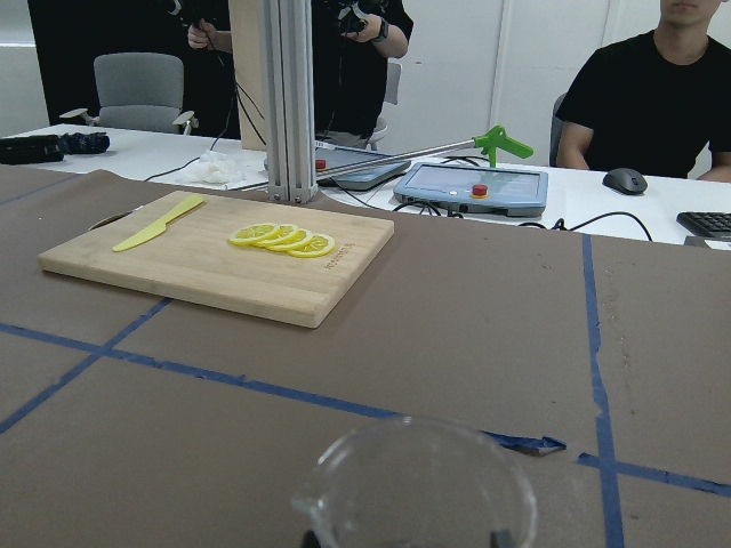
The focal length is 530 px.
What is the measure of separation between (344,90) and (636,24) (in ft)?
4.439

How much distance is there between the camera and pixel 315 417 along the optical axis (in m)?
0.377

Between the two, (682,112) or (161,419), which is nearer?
(161,419)

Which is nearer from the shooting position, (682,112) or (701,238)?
(701,238)

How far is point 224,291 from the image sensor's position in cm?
50.2

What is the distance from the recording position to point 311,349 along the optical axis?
449 millimetres

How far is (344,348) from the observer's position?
1.480 feet

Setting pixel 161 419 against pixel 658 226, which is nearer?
pixel 161 419

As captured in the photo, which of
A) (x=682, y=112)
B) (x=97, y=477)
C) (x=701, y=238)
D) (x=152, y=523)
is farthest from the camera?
(x=682, y=112)

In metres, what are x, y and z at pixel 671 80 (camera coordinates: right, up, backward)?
(0.836, 0.528, -1.447)

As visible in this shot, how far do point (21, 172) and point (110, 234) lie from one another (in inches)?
16.44

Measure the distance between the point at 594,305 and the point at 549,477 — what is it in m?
0.237

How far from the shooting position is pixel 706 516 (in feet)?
1.004

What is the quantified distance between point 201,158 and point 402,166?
0.462 m

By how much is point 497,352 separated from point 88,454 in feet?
1.032

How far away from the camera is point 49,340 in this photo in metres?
0.457

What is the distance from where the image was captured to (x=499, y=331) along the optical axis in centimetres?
47.7

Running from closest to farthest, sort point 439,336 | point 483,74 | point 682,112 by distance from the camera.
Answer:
point 439,336, point 682,112, point 483,74

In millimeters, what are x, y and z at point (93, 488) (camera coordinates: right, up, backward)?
(-166, -131, -320)

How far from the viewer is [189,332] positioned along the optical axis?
18.50 inches

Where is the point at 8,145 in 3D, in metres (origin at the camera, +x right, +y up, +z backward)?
(-0.875, 0.310, -1.284)

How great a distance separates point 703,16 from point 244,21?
1.164m

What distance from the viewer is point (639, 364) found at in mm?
435
